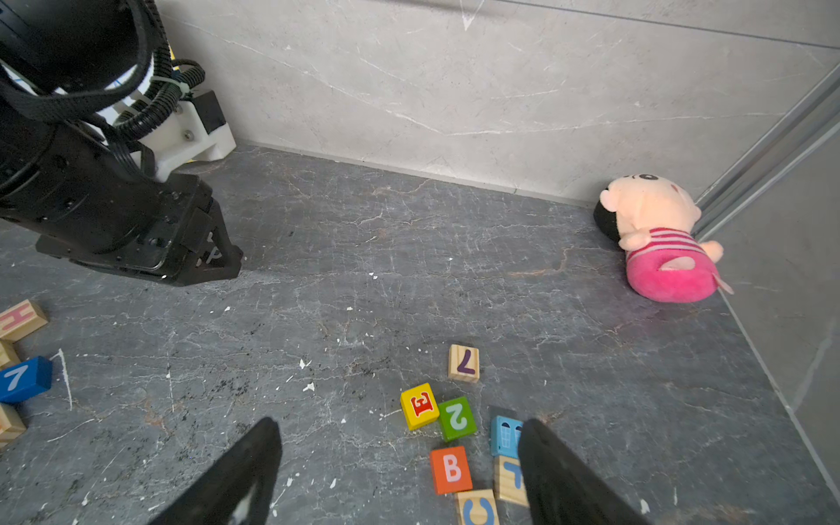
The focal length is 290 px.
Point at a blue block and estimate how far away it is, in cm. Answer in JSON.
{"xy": [505, 429], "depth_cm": 26.7}
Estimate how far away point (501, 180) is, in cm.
52.6
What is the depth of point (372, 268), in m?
0.385
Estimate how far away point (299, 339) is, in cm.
32.1
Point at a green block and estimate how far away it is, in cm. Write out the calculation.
Pixel: (456, 420)
Edge pixels: (439, 424), (472, 413)
Size in pixels = √((472 − 439)² + (424 − 413)²) = 35 px
Actual size ≈ 3.2 cm
Distance = focal length × actual size / size in pixels = 290 × 3.2 / 35 = 26.5 cm
